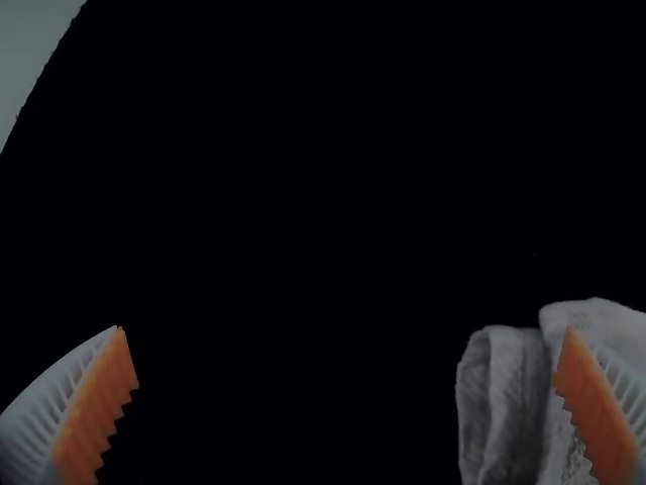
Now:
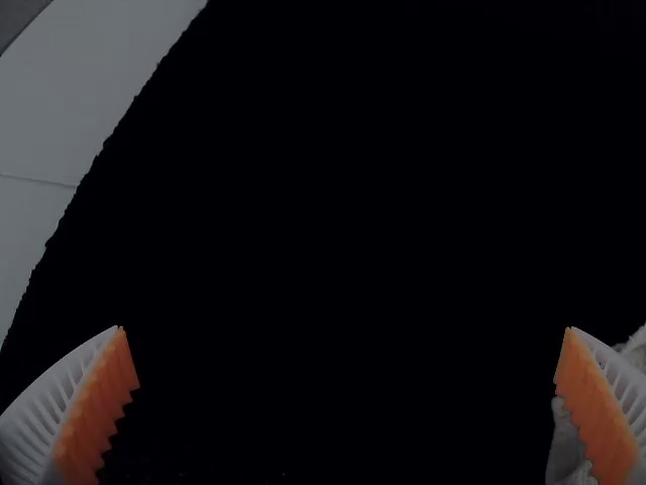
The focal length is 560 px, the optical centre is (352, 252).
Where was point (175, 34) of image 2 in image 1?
[34, 81]
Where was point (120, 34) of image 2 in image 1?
out of view
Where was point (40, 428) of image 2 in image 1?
on the gripper
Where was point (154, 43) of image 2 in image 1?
[17, 94]
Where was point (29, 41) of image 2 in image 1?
out of view
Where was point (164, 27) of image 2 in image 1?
[25, 76]
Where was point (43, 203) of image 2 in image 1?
out of view
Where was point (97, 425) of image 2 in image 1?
on the gripper
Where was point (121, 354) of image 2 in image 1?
on the gripper
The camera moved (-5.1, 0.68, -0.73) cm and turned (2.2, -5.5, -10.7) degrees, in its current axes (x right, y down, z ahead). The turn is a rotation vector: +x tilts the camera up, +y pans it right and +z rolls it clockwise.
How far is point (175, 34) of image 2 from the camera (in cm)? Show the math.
Same point in image 1: (34, 81)
Lens distortion: too large to triangulate
Depth ~ 38.7 cm
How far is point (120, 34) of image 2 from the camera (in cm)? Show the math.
Same point in image 1: out of view, so can't triangulate
Depth ~ 38.9 cm
